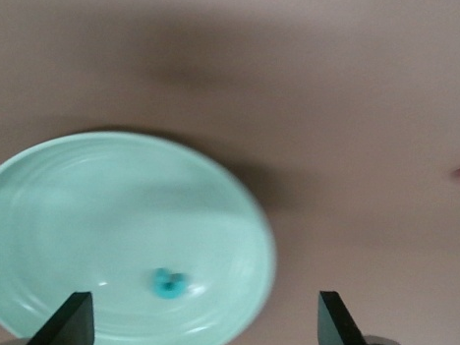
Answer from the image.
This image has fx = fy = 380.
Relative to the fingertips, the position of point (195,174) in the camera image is higher.
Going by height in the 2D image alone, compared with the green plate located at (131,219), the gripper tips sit lower.
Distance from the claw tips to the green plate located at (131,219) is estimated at 0.109m.
